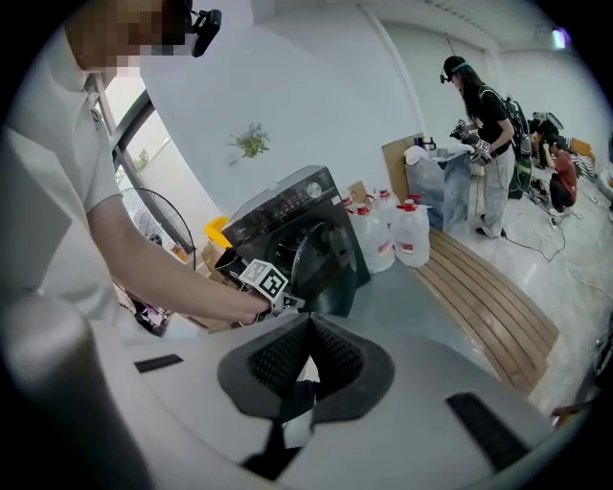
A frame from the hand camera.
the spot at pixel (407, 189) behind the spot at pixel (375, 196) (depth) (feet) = 1.0
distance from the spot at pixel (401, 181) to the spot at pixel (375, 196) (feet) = 2.0
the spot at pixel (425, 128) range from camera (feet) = 3.6
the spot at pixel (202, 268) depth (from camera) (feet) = 4.3
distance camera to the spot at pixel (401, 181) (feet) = 4.5
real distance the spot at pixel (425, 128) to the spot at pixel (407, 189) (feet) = 2.5
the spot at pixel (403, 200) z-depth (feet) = 4.9
